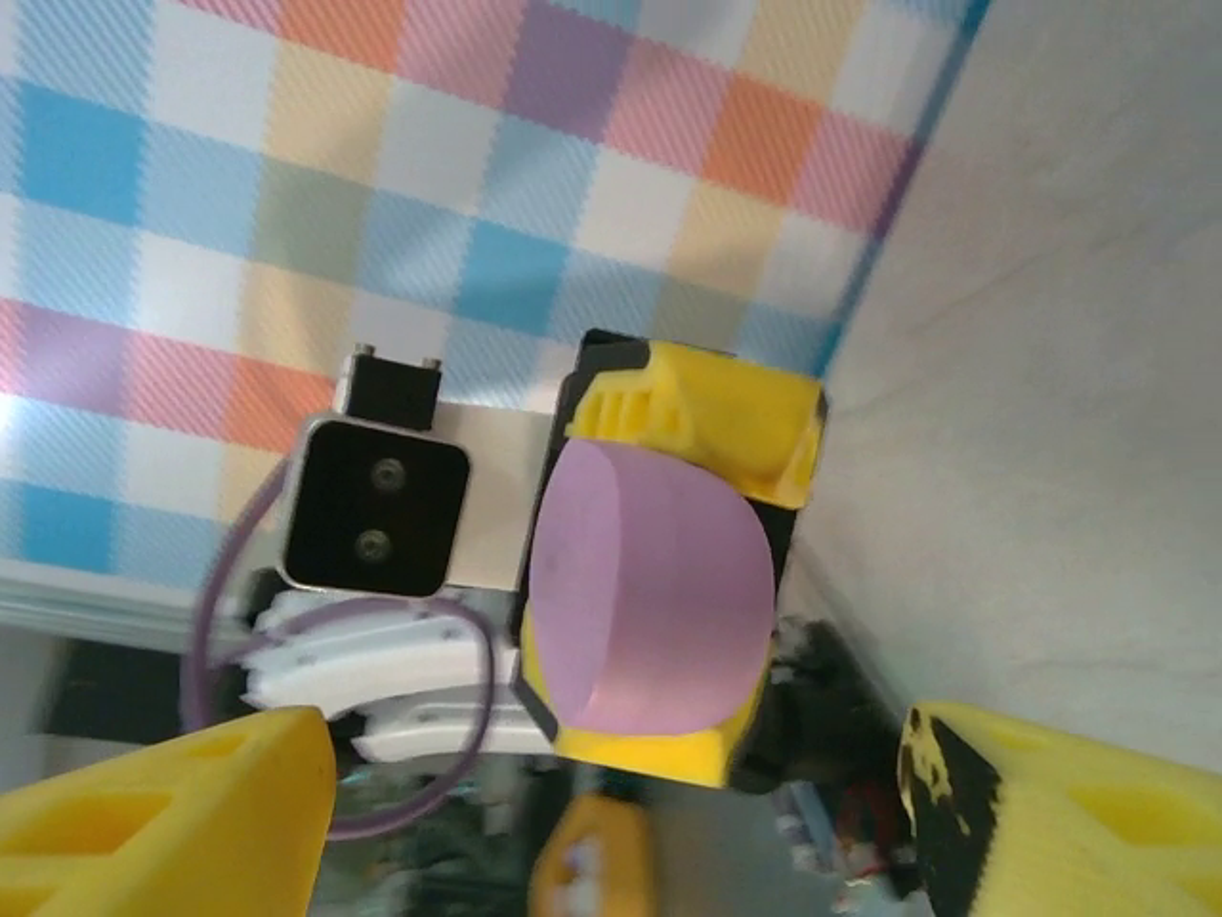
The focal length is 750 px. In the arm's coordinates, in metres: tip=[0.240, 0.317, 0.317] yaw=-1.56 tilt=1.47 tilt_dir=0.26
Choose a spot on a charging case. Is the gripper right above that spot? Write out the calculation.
Charging case: at (650, 593)
Going straight down, the gripper lands at: (614, 744)
Offset right in the image ≈ 0.014 m
Offset up in the image ≈ 0.012 m
Image right, in the arm's axes = (cos(yaw), sin(yaw)) = (cos(-1.56), sin(-1.56)) = (0.011, -1.000)
Image up, in the arm's axes = (-sin(yaw), cos(yaw)) = (1.000, 0.011)
Move = offset right · image right + offset up · image up = 0.014 · (0.011, -1.000) + 0.012 · (1.000, 0.011) = (0.012, -0.014) m
Target = tip + move = (0.240, 0.317) + (0.012, -0.014) = (0.252, 0.303) m
Distance to move = √(0.012² + (-0.014)²) = 0.018 m
Lined up (within 0.02 m)? 0.018 < 0.02, so yes
